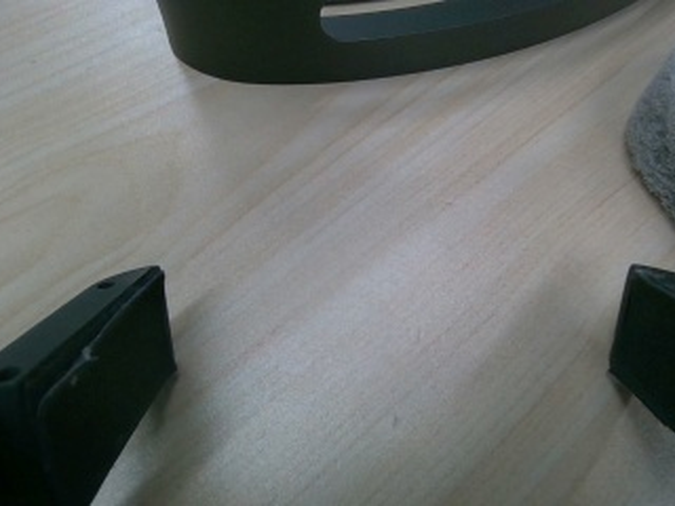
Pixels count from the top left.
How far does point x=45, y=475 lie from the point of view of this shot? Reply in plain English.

Looking through the camera, point x=45, y=475 is about 5.7 cm away.

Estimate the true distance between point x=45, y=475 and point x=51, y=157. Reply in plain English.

The actual distance between point x=45, y=475 and point x=51, y=157 is close to 9.2 cm.

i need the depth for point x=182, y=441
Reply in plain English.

The depth of point x=182, y=441 is 9.0 cm.

